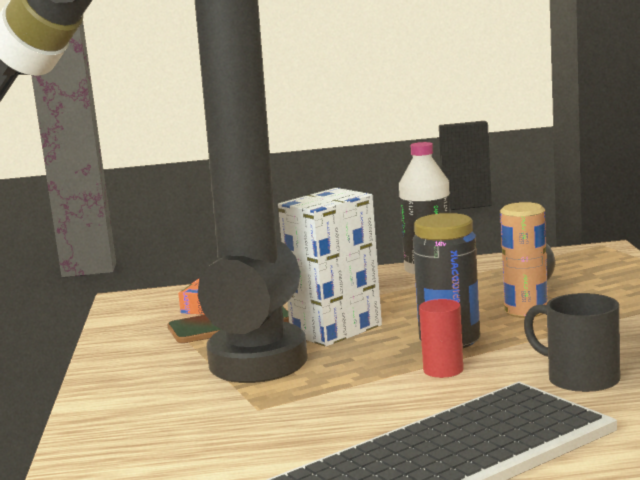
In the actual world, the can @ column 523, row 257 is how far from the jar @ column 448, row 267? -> 0.13 m
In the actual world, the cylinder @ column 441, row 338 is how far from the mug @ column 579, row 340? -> 0.15 m
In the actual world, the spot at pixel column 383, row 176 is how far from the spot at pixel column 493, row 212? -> 0.90 m
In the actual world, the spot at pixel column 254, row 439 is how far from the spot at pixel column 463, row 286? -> 0.31 m
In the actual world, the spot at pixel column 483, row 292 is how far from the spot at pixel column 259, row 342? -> 0.36 m
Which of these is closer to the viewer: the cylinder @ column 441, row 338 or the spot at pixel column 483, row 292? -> The cylinder @ column 441, row 338
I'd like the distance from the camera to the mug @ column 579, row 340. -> 1.14 m
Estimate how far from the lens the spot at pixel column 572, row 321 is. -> 1.14 m
